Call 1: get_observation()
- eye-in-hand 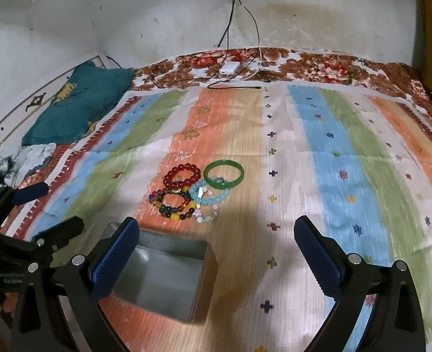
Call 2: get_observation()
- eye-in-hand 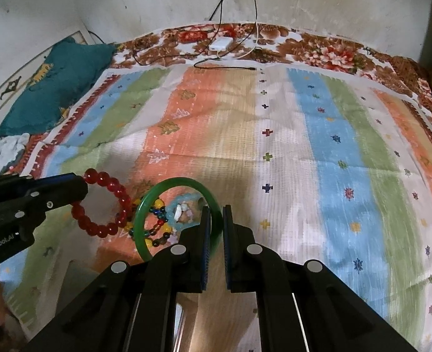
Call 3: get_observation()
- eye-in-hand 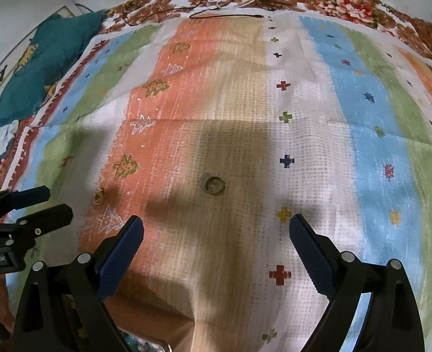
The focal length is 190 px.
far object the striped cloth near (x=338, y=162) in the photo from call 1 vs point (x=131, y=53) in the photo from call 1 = point (x=131, y=53) in the photo from call 1
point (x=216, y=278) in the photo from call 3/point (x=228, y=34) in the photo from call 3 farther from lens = point (x=228, y=34) in the photo from call 3
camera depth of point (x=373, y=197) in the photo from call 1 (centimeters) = 25.4
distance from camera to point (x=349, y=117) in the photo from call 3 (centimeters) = 19.4
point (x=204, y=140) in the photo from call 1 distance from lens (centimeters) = 43.5
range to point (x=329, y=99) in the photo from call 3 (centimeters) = 21.0
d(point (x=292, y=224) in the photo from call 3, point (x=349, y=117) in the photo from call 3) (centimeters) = 18.2
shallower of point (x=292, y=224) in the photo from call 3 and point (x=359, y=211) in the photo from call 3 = point (x=292, y=224) in the photo from call 3
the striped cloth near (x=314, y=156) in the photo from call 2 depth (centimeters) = 29.5
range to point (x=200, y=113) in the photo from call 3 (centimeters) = 23.8
